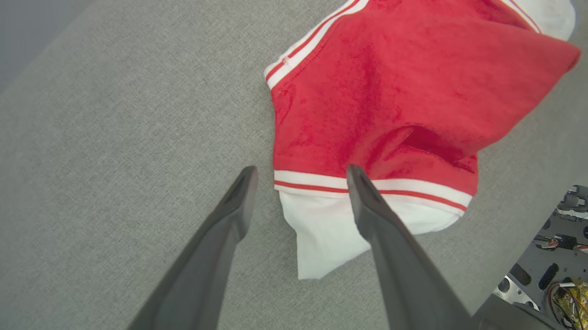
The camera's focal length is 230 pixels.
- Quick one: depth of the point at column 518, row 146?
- It's roughly 7.6 in from the lens.
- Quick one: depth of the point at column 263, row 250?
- It's roughly 7.0 in from the lens.
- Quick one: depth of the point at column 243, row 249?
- It's roughly 7.0 in from the lens.
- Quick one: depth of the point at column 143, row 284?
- It's roughly 6.8 in from the lens.
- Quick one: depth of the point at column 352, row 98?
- It's roughly 6.3 in from the lens.
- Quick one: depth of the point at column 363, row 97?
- It's roughly 6.2 in from the lens.
